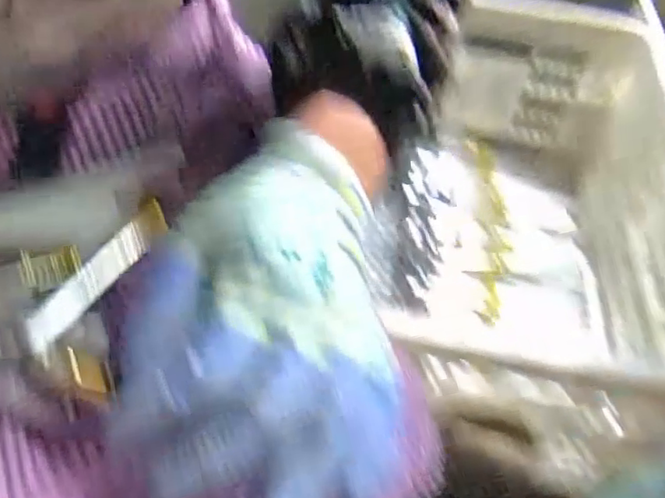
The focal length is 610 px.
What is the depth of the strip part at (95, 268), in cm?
27.3
